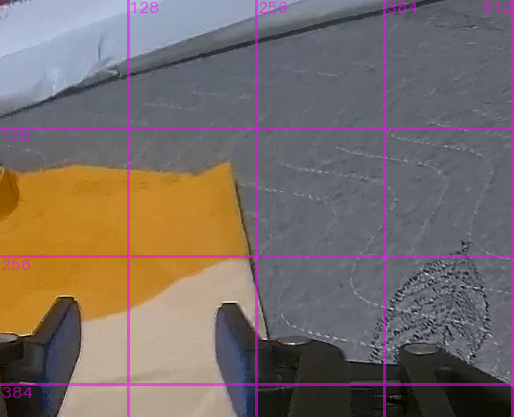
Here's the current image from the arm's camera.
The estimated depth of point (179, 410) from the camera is 29 cm.
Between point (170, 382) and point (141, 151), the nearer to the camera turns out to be point (170, 382).
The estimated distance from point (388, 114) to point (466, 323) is 24 cm.
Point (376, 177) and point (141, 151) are 20 cm apart.
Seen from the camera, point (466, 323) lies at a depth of 35 cm.
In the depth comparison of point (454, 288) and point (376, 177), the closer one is point (454, 288).
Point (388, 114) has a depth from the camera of 53 cm.
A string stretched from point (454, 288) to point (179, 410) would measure 20 cm.
